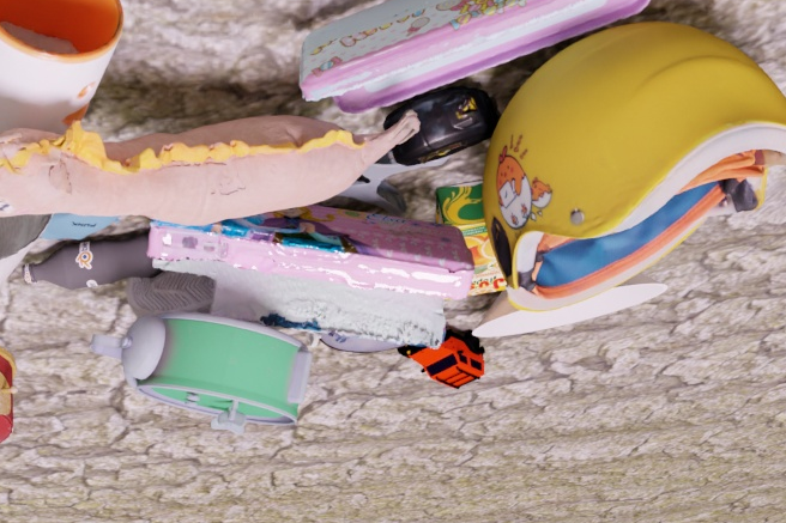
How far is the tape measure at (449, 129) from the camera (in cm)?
75.6
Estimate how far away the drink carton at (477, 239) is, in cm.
91.5
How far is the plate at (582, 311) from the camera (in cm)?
98.9
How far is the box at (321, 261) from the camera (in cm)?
80.7
